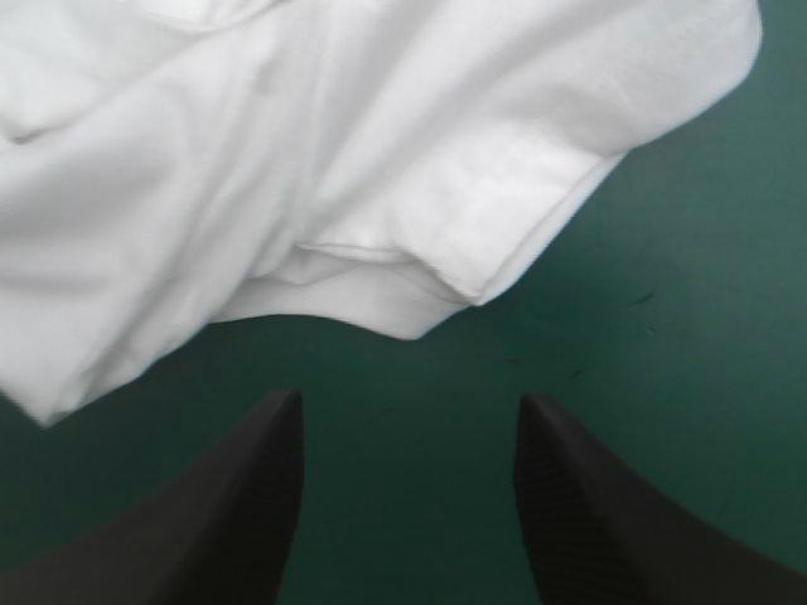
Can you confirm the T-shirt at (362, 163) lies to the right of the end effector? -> No
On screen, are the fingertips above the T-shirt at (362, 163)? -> No
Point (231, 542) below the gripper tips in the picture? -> Yes
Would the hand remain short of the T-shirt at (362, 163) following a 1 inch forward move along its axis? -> Yes
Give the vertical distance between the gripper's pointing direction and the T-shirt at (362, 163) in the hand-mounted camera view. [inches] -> 1.5 up
